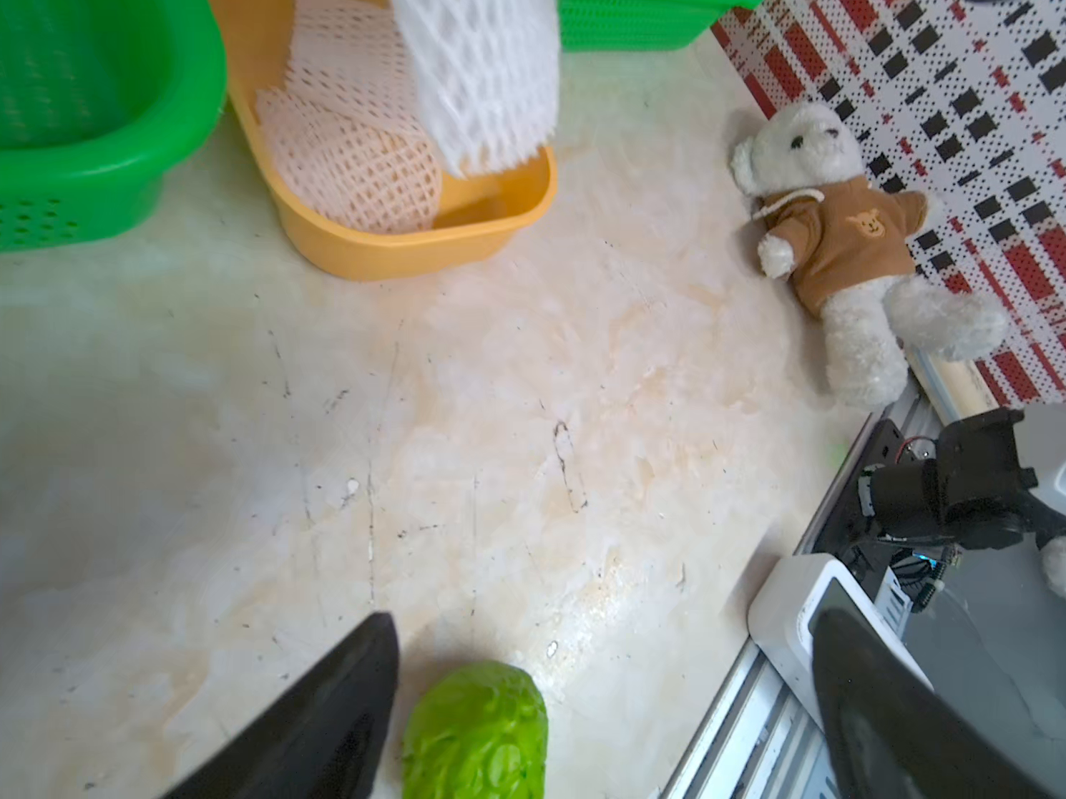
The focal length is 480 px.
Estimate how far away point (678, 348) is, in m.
0.412
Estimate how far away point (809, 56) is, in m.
0.611
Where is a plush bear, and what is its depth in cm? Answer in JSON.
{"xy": [838, 224], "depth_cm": 47.5}
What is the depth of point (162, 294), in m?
0.240
